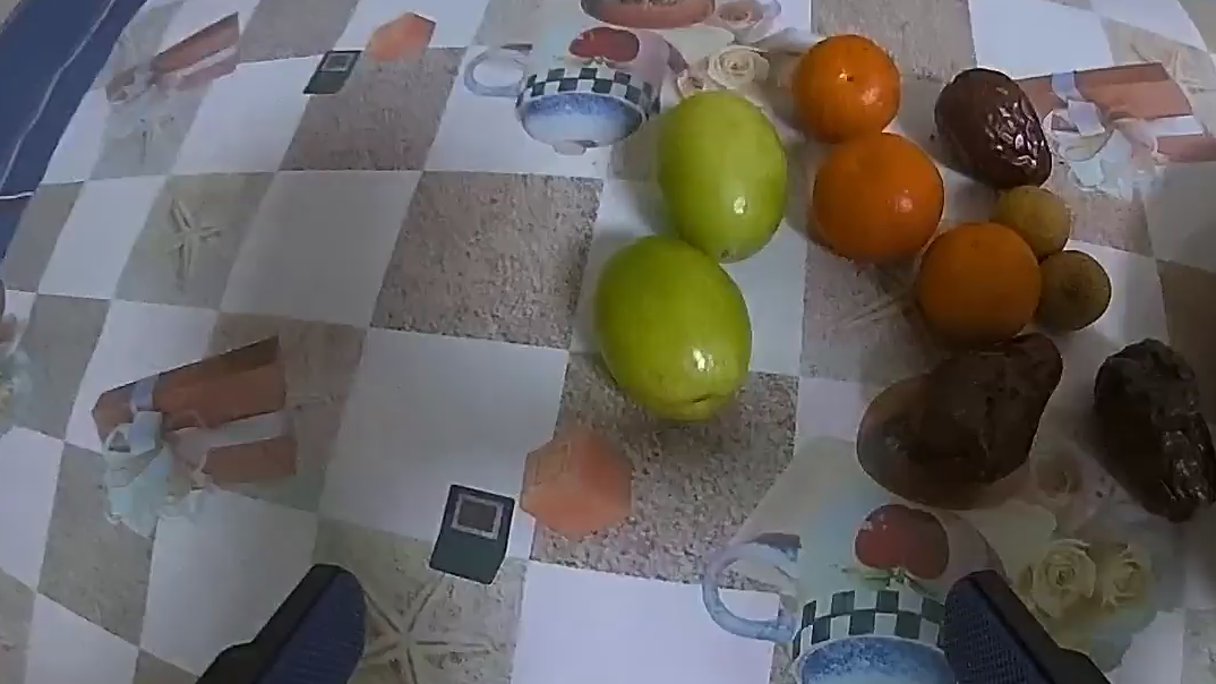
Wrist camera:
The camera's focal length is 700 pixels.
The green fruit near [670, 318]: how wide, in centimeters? 4.6 cm.
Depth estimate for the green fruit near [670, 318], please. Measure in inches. 6.6 in.
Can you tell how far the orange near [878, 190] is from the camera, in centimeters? 18.2 cm.
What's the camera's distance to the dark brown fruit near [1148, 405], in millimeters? 156 mm.
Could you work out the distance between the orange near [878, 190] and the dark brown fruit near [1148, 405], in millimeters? 99 mm.
